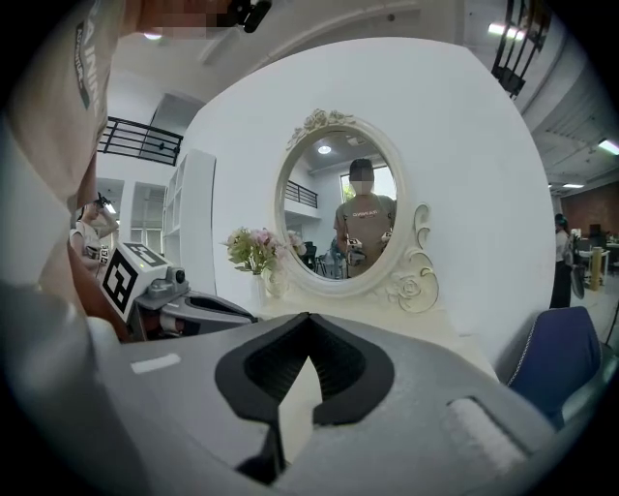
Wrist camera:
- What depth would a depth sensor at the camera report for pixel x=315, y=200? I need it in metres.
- 0.540 m
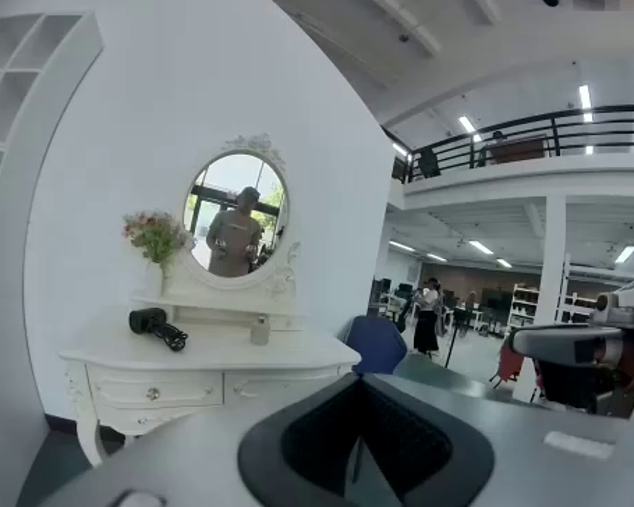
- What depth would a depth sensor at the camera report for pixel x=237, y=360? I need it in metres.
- 0.566 m
